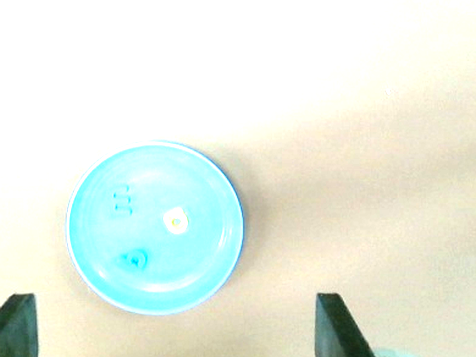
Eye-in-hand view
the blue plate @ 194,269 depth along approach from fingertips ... 38.0 cm.
